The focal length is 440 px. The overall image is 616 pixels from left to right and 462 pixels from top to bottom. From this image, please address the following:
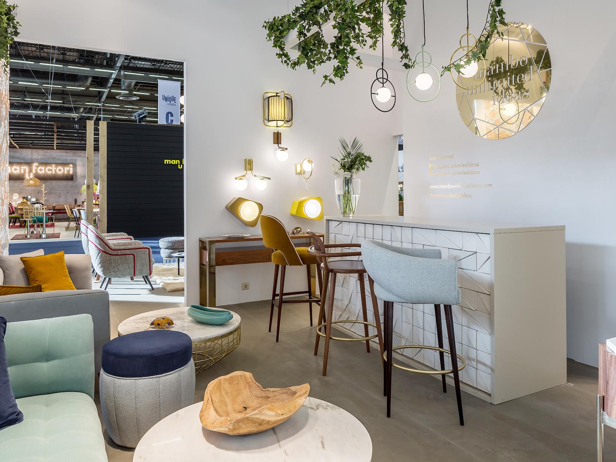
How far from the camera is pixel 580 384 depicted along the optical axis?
299 cm

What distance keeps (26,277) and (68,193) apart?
2080 centimetres

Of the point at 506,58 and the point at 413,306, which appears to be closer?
the point at 413,306

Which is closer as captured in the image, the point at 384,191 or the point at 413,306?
the point at 413,306

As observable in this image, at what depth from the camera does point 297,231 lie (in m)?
5.50

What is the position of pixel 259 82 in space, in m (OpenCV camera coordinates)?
(-0.59, -1.83, 5.40)

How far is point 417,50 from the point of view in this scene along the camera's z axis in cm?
507

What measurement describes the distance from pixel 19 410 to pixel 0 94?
3.98m

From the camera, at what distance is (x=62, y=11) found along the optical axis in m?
4.38

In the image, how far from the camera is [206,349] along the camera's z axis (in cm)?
320

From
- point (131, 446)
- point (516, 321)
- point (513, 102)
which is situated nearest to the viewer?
point (131, 446)

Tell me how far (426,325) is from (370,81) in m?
4.07

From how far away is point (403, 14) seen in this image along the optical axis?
3.02m

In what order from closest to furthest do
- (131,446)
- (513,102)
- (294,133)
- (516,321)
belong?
1. (131,446)
2. (516,321)
3. (513,102)
4. (294,133)

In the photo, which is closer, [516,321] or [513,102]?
[516,321]

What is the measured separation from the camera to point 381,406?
2685 mm

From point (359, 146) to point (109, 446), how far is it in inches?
159

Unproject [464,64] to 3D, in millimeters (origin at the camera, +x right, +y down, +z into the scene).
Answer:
(1144, -1214, 3207)

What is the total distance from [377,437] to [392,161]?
184 inches

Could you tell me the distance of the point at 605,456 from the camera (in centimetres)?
212

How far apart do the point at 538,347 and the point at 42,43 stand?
5.11 metres

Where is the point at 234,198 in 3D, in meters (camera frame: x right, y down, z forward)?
(-0.89, -0.40, 5.32)

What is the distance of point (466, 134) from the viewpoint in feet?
14.5
